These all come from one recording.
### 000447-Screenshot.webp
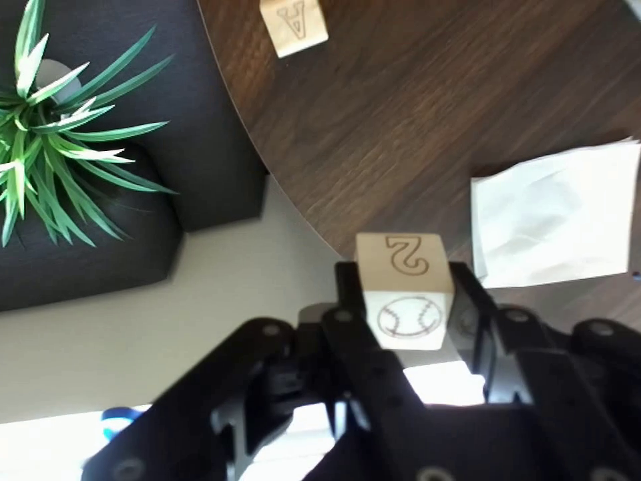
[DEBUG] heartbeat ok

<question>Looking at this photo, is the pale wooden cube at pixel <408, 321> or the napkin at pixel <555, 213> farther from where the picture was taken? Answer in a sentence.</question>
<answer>Between the pale wooden cube at pixel <408, 321> and the napkin at pixel <555, 213>, the one lying at greater depth is the napkin.</answer>
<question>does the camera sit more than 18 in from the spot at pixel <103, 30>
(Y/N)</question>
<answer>Y</answer>
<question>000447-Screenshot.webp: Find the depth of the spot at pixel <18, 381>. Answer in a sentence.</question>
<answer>The spot at pixel <18, 381> has a depth from the camera of 40.0 in.</answer>
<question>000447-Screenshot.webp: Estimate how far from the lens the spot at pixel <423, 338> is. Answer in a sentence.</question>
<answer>The spot at pixel <423, 338> lies at roughly 6.3 in from the camera.</answer>
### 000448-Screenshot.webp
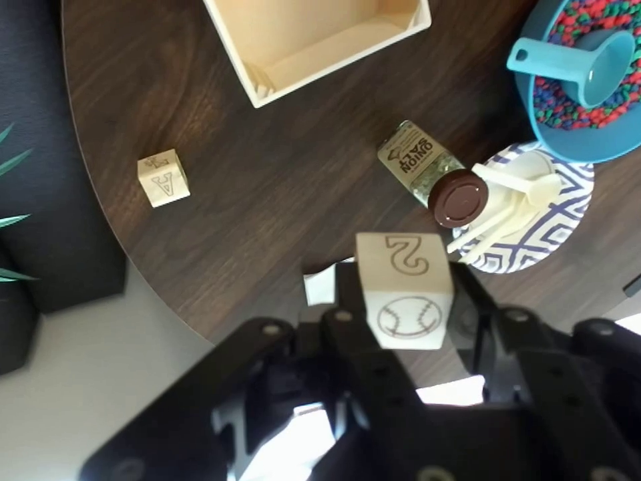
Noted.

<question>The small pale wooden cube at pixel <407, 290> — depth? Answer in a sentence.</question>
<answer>From the viewpoint of this photo, the small pale wooden cube at pixel <407, 290> is 5.9 in away.</answer>
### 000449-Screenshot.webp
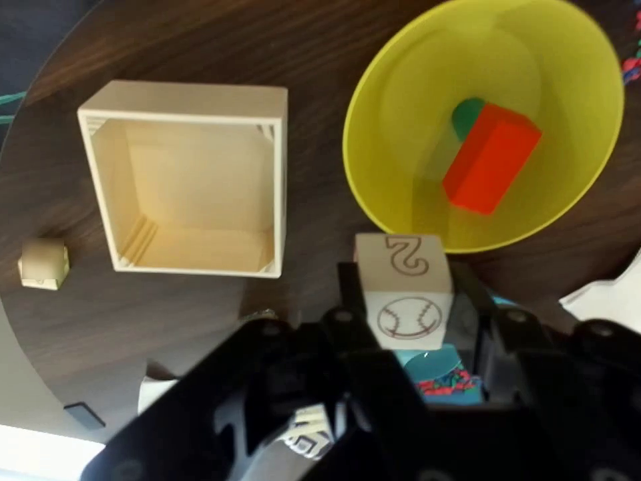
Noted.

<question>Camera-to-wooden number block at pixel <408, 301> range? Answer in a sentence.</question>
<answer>The wooden number block at pixel <408, 301> sits 6.0 in from the camera.</answer>
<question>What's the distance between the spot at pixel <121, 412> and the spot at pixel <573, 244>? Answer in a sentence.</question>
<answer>From the spot at pixel <121, 412> to the spot at pixel <573, 244> it is 21.0 in.</answer>
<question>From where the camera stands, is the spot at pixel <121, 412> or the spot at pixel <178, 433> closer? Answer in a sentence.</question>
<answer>Of the spot at pixel <121, 412> and the spot at pixel <178, 433>, the lower depth value goes to the spot at pixel <178, 433>.</answer>
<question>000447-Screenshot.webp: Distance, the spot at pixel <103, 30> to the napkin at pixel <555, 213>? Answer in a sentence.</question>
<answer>Going straight from the spot at pixel <103, 30> to the napkin at pixel <555, 213> covers 33.3 in.</answer>
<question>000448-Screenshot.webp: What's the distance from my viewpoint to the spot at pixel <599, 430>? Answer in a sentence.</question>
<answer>The distance between the camera and the spot at pixel <599, 430> comes out to 3.1 in.</answer>
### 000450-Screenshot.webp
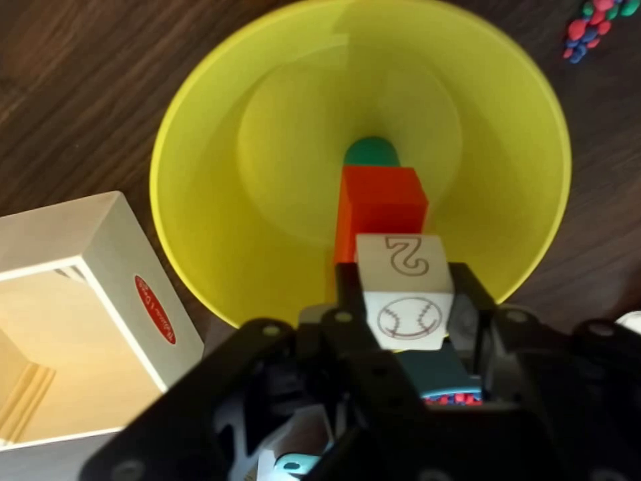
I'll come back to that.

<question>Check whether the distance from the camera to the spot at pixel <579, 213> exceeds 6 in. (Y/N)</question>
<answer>Y</answer>
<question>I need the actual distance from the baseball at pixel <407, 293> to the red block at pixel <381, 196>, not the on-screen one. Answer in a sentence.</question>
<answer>The Euclidean distance from the baseball at pixel <407, 293> to the red block at pixel <381, 196> measures 1.7 in.</answer>
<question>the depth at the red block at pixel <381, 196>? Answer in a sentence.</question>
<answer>The red block at pixel <381, 196> sits 7.0 in from the camera.</answer>
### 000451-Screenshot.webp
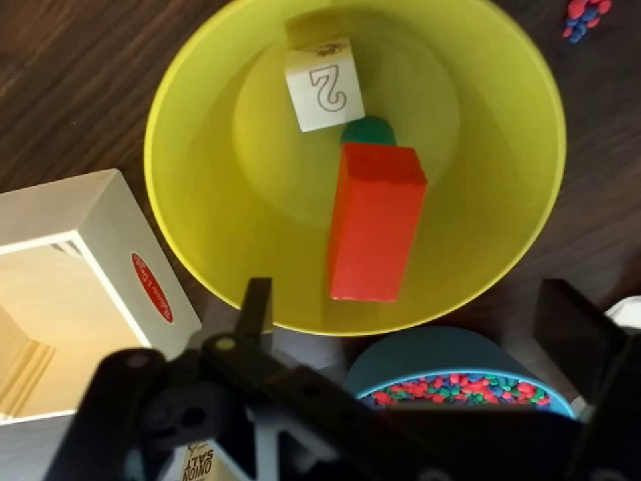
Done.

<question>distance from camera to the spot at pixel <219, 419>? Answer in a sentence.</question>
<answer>The depth of the spot at pixel <219, 419> is 4.6 in.</answer>
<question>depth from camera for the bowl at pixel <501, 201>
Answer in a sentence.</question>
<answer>Looking through the camera, the bowl at pixel <501, 201> is about 9.4 in away.</answer>
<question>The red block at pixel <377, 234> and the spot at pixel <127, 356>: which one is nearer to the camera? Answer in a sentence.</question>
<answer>Comparing the red block at pixel <377, 234> and the spot at pixel <127, 356>, the smaller distance from the camera belongs to the spot at pixel <127, 356>.</answer>
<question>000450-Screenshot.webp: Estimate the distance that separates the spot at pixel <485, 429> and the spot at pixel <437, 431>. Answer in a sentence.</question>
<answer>Taking depth into account, the spot at pixel <485, 429> and the spot at pixel <437, 431> are 0.7 in apart.</answer>
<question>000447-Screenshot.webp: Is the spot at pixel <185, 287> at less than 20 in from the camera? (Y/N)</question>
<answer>N</answer>
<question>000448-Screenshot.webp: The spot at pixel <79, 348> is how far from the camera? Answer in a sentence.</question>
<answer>The z-distance from the camera to the spot at pixel <79, 348> is 44.8 in.</answer>
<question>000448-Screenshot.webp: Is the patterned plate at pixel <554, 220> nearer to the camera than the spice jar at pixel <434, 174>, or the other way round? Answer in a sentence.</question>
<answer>In the depth comparison of the spice jar at pixel <434, 174> and the patterned plate at pixel <554, 220>, the closer one is the spice jar.</answer>
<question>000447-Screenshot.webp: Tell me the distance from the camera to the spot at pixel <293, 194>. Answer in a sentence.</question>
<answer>Along the camera's viewing axis, the spot at pixel <293, 194> is 14.8 in out.</answer>
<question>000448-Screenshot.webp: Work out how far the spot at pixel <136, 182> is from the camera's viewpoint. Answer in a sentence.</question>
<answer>Along the camera's viewing axis, the spot at pixel <136, 182> is 15.5 in out.</answer>
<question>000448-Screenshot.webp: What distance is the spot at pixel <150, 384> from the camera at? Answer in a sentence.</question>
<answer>Along the camera's viewing axis, the spot at pixel <150, 384> is 40.9 in out.</answer>
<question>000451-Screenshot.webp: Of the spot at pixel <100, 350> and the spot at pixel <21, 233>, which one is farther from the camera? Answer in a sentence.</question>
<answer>Of the spot at pixel <21, 233> and the spot at pixel <100, 350>, the one with the larger depth is the spot at pixel <100, 350>.</answer>
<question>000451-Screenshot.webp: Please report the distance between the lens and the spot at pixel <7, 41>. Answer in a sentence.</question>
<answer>Along the camera's viewing axis, the spot at pixel <7, 41> is 9.2 in out.</answer>
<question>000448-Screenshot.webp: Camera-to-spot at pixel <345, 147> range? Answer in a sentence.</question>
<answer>The z-distance from the camera to the spot at pixel <345, 147> is 17.1 in.</answer>
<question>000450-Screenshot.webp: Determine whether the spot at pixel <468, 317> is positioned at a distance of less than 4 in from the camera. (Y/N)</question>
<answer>N</answer>
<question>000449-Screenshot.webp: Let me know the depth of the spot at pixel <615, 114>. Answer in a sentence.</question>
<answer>The range from the camera to the spot at pixel <615, 114> is 12.2 in.</answer>
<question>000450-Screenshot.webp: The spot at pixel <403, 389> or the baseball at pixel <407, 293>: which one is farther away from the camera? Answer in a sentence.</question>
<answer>Between the spot at pixel <403, 389> and the baseball at pixel <407, 293>, the more distant from the lens is the baseball at pixel <407, 293>.</answer>
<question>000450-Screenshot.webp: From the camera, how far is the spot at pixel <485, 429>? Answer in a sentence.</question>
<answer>The camera sees the spot at pixel <485, 429> at a depth of 3.6 in.</answer>
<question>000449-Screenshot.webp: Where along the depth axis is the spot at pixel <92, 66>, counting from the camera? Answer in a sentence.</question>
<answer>In camera coordinates, the spot at pixel <92, 66> has a depth of 14.0 in.</answer>
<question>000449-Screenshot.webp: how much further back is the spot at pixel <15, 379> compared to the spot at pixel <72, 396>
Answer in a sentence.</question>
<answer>Seen from the camera, the spot at pixel <15, 379> lies further off than the spot at pixel <72, 396> by about 17.6 in.</answer>
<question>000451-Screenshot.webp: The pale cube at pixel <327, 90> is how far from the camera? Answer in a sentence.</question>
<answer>By my estimate, the pale cube at pixel <327, 90> is 8.2 in from the camera.</answer>
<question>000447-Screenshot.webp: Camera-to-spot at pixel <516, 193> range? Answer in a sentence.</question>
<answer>The camera is separated from the spot at pixel <516, 193> by 14.7 in.</answer>
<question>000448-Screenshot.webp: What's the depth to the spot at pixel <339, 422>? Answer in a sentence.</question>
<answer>From where the picture was taken, the spot at pixel <339, 422> is about 4.2 in away.</answer>
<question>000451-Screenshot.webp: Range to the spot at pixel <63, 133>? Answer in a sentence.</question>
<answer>By my estimate, the spot at pixel <63, 133> is 10.3 in from the camera.</answer>
